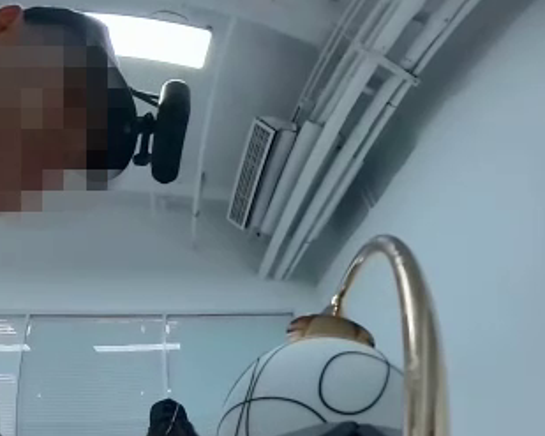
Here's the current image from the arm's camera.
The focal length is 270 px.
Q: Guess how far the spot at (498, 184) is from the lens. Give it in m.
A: 0.99m
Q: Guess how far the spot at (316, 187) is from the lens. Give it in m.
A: 1.97m
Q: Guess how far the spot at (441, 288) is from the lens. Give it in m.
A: 1.18m
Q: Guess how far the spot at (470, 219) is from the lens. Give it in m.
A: 1.11m
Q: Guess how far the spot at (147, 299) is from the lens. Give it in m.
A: 2.09m
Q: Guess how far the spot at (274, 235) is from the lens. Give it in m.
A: 2.20m
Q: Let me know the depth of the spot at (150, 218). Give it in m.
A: 2.61m
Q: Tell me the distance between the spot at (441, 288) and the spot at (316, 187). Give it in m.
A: 1.13m
